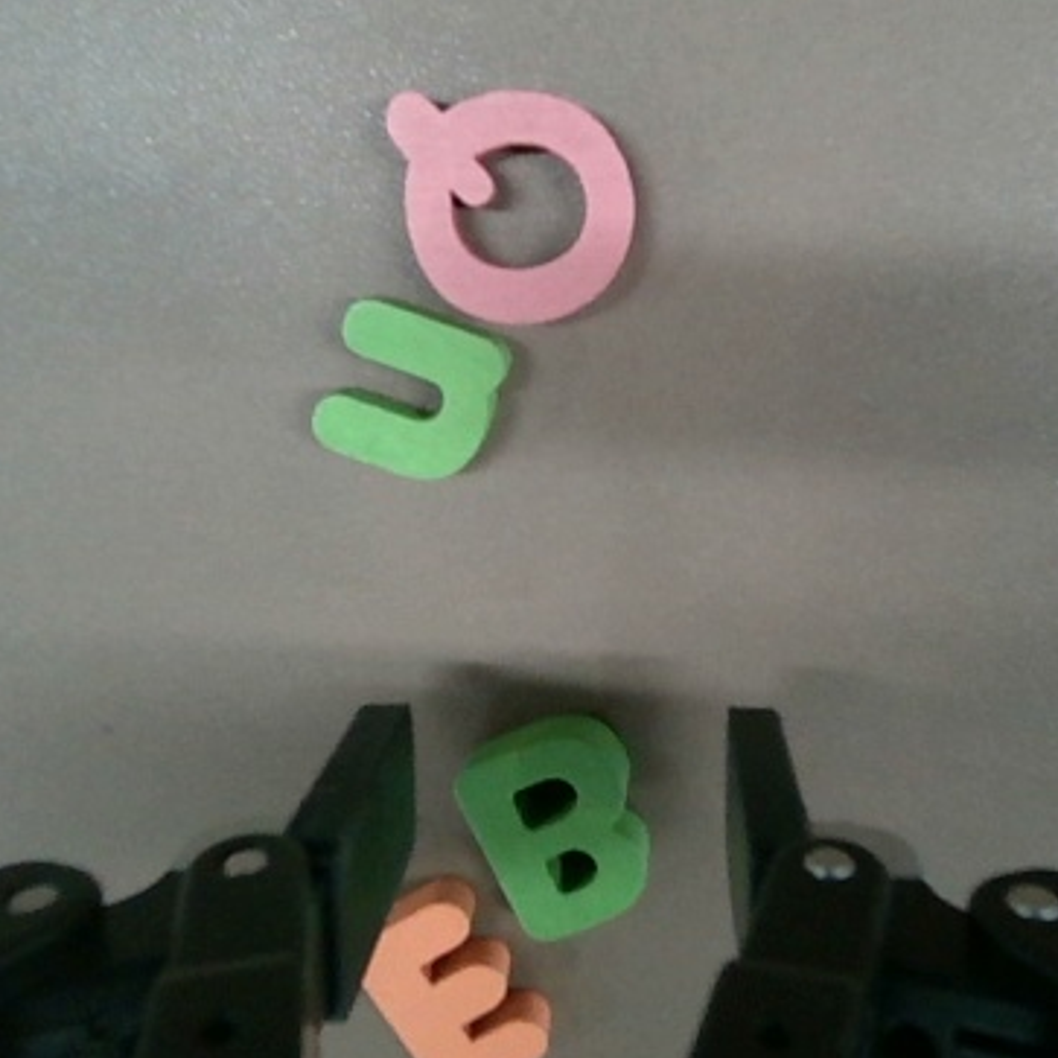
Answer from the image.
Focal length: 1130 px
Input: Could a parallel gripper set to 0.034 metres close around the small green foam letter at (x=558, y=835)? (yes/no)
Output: Yes
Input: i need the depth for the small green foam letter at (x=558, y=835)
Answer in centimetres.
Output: Approximately 17.2 centimetres.
